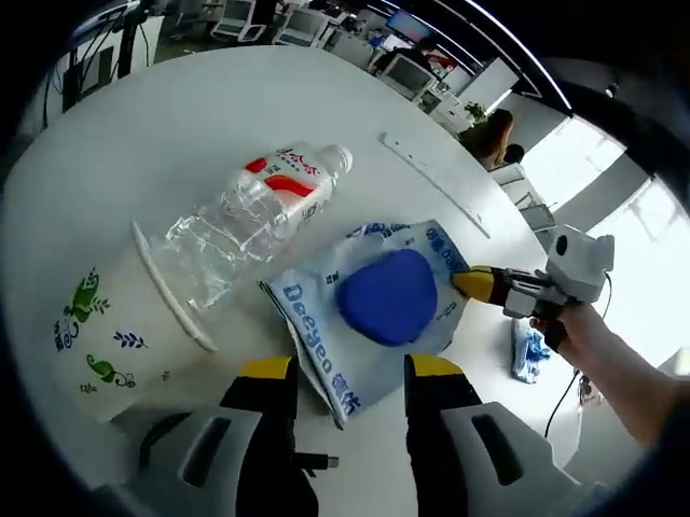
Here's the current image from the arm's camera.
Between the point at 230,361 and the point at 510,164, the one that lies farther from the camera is the point at 510,164.
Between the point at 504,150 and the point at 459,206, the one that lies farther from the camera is the point at 504,150.
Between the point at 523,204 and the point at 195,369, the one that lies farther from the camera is the point at 523,204.
